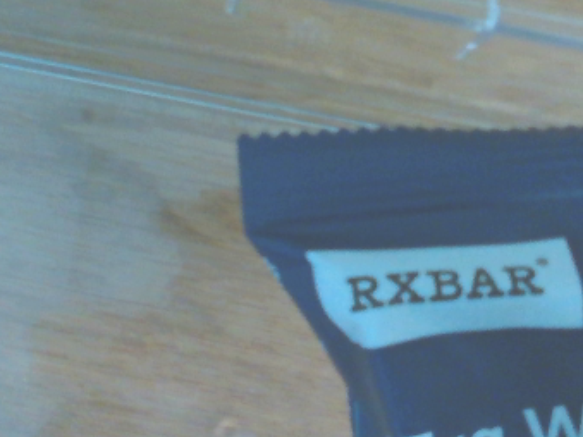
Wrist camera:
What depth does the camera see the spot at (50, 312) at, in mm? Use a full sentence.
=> The distance from the camera to the spot at (50, 312) is 226 millimeters.
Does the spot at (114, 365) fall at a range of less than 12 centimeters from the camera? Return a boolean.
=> false
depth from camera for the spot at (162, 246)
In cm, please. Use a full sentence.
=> Along the camera's viewing axis, the spot at (162, 246) is 23 centimeters out.
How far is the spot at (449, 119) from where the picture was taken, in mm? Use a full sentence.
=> Measured from the camera, the spot at (449, 119) is 234 millimeters away.
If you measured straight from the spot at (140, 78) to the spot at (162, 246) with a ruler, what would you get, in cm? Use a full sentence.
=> The distance from the spot at (140, 78) to the spot at (162, 246) is 4 centimeters.
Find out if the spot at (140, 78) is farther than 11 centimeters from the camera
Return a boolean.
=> true
